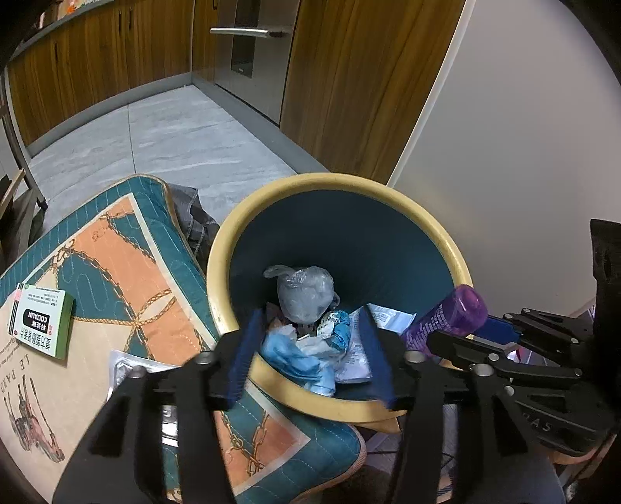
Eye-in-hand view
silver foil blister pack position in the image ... (129, 362)
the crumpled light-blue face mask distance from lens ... 25 centimetres
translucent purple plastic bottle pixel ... (446, 319)
